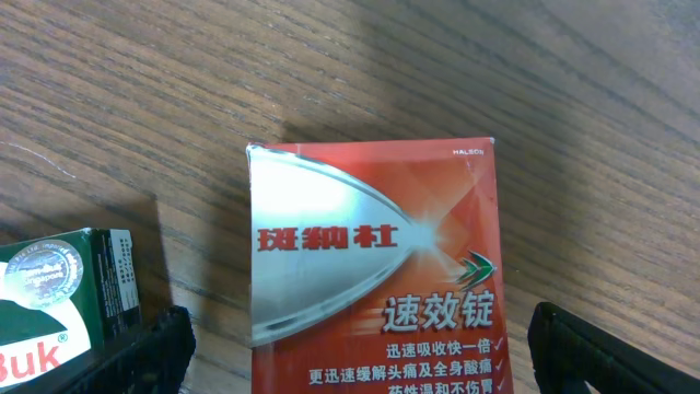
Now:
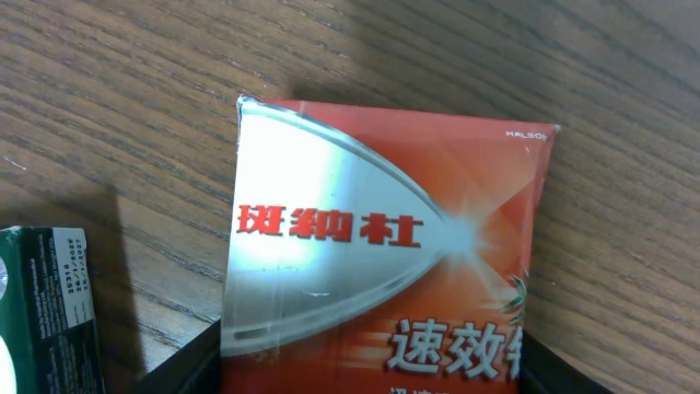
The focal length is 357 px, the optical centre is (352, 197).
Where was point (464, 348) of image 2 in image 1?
[433, 311]
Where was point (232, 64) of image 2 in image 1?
[245, 87]
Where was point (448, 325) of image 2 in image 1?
[421, 297]
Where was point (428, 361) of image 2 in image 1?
[410, 323]
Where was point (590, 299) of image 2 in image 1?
[548, 284]
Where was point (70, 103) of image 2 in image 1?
[111, 121]
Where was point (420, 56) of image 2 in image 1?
[404, 80]
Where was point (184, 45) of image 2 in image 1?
[205, 72]
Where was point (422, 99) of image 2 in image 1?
[406, 116]
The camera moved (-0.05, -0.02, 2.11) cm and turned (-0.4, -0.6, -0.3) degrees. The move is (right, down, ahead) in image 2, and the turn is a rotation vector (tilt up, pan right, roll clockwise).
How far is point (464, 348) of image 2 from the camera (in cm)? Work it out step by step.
Match in image 1: (433, 311)
Lens distortion: small
Corrected for the turn = (433, 311) rotated by (0.4, 0.6, 0.3) degrees = (436, 309)
Disparity in y = 309 − 348 = -39 px
Pixels from centre = 309 − 197 = 112 px
Depth = (focal length × move down − pixels from centre × move ahead) ÷ disparity = (357 × (-0.02) − 112 × 2.11) ÷ (-39) = (-7.14 − 236.32) ÷ (-39) = -243.46 ÷ (-39) = 6.2 cm
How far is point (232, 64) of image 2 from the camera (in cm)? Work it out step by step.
Match in image 1: (245, 87)
Lens distortion: small
Corrected for the turn = (245, 87) rotated by (0.4, 0.6, 0.3) degrees = (249, 84)
Disparity in y = 84 − 64 = 20 px
Pixels from centre = 84 − 197 = -113 px
Depth = (focal length × move down − pixels from centre × move ahead) ÷ disparity = (357 × (-0.02) − (-113) × 2.11) ÷ 20 = (-7.14 − (-238.43)) ÷ 20 = 231.29 ÷ 20 = 11.6 cm
